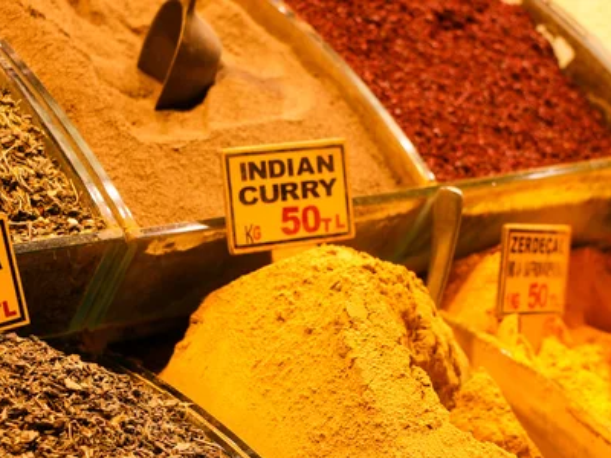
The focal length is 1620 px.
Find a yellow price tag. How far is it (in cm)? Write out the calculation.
Position in the image: (286, 194)
Endpoints: (226, 205), (347, 185)
Span in the image = sqrt((347 - 226)**2 + (205 - 185)**2) = 123 px
Real span ~ 9.2 cm
Depth = focal length * real span / span in the image = 1620 * 9.2 / 123 = 121.2 cm
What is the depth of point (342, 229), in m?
1.25
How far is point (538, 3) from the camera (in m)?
1.76
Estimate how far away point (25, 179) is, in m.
1.17
